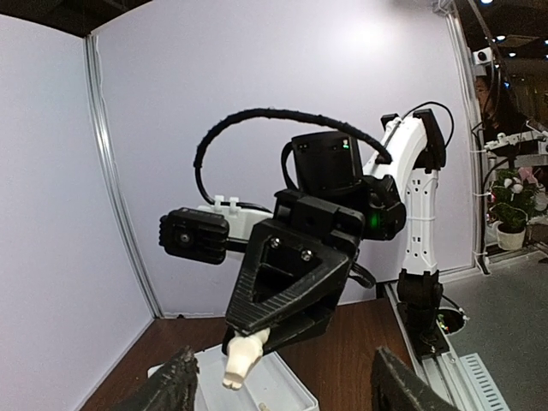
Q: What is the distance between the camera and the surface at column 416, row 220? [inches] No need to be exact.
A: approximately 19 inches
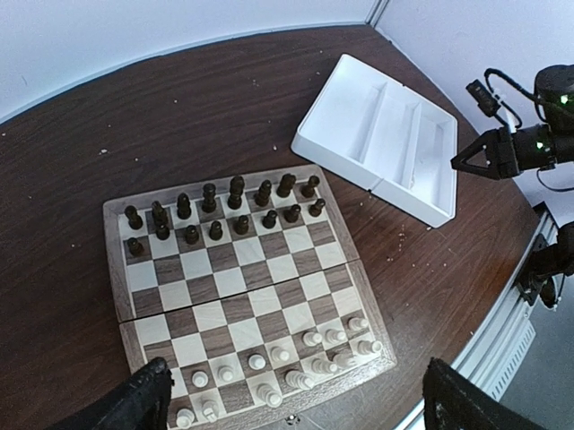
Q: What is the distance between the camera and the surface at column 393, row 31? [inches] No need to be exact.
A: approximately 29 inches
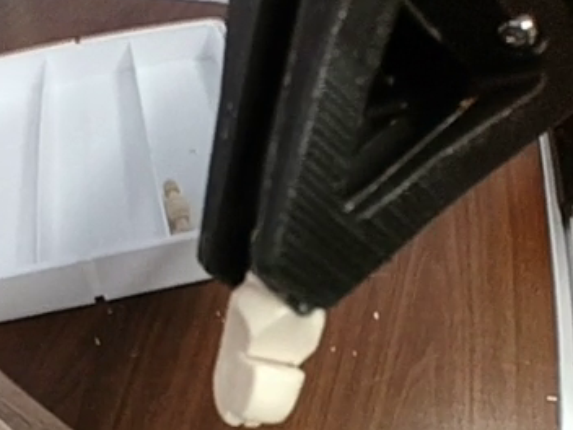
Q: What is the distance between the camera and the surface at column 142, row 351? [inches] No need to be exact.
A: approximately 12 inches
